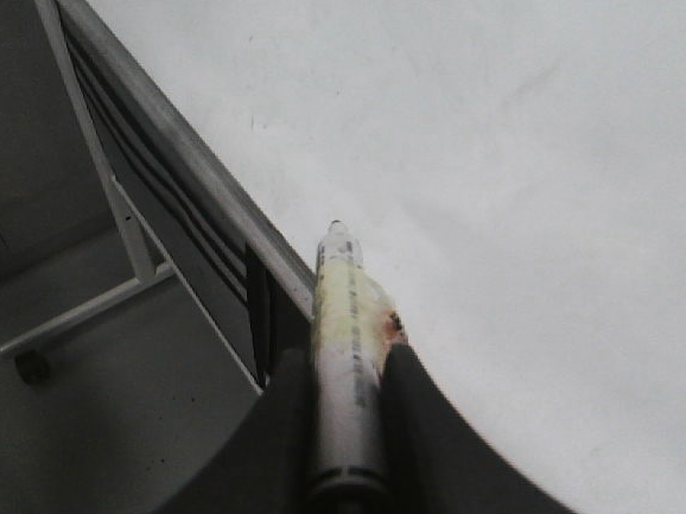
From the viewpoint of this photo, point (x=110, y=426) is 115.6 cm away.
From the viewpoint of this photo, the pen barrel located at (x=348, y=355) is 11.8 cm away.
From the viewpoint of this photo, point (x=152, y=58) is 38.4 cm away.
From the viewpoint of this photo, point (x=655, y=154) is 20.4 cm away.
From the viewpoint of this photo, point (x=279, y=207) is 32.3 cm away.
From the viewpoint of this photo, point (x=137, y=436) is 114.6 cm away.
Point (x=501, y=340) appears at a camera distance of 24.7 cm.
